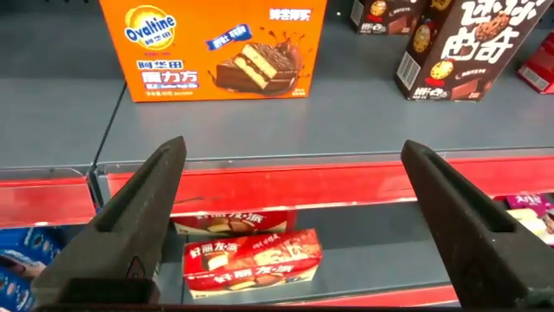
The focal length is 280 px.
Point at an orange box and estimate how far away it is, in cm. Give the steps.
Location: (206, 50)
Edge pixels: (117, 51), (316, 51)
Apparent size = 316 - 117 = 199 px
Physical size ≈ 17.2 cm
Distance = focal length · physical size / apparent size = 280 · 17.2 / 199 = 24.2 cm
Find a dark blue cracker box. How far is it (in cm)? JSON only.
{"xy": [29, 247], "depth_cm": 48.2}
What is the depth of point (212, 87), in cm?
27.3
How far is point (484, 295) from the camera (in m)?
0.074
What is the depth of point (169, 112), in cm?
26.8
